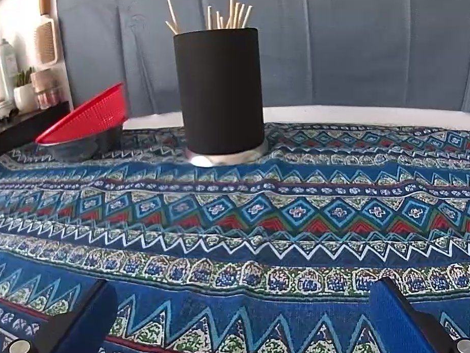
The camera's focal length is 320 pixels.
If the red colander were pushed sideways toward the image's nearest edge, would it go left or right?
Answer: left
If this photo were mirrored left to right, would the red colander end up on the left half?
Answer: no
